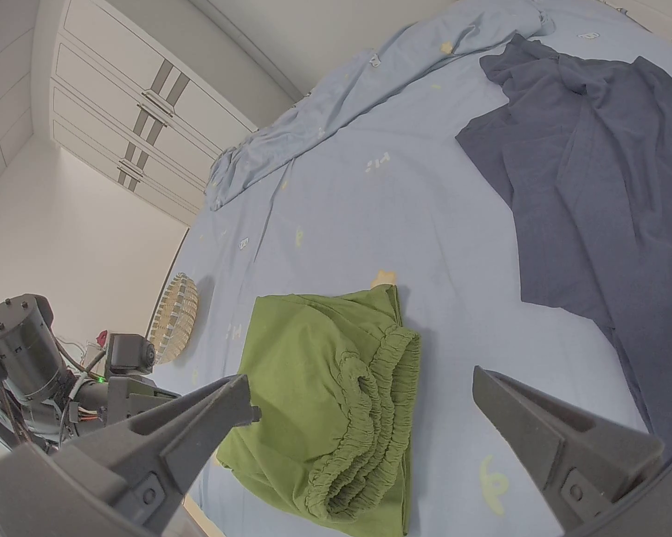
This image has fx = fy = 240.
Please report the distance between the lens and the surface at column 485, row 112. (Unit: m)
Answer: About 0.290 meters from the camera.
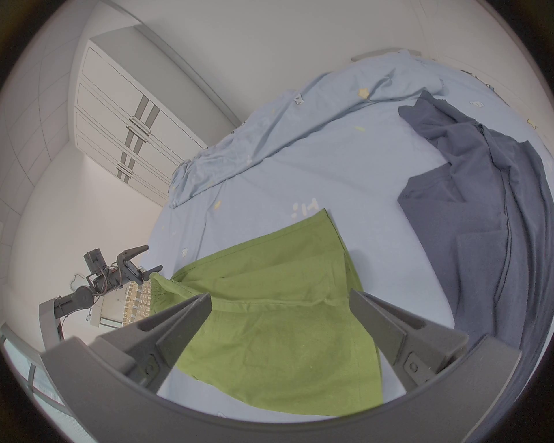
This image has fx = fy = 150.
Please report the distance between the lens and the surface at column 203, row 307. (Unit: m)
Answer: About 0.078 meters from the camera.
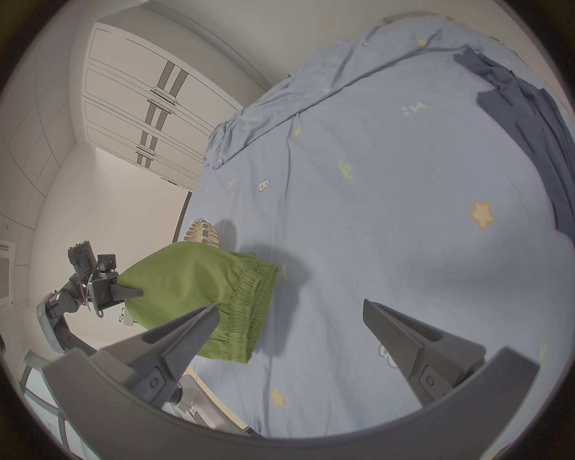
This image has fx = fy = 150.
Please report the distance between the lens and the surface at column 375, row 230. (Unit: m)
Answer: About 0.203 meters from the camera.
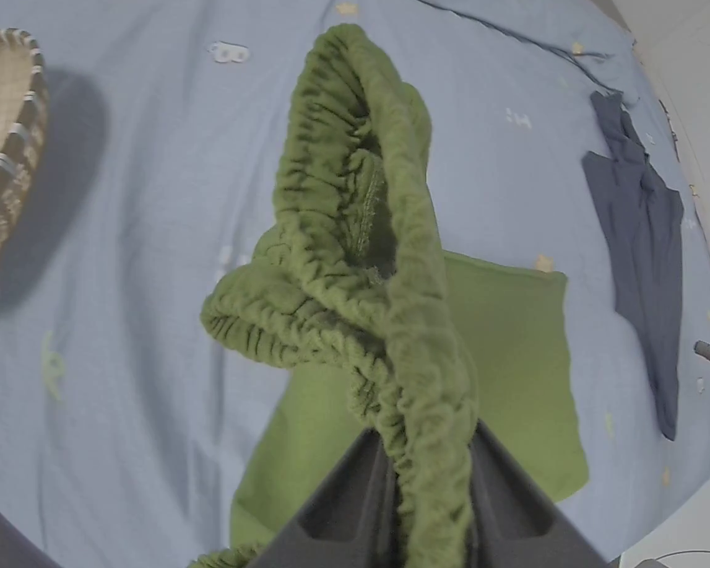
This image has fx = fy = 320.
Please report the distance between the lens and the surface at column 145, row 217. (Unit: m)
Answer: About 0.255 meters from the camera.
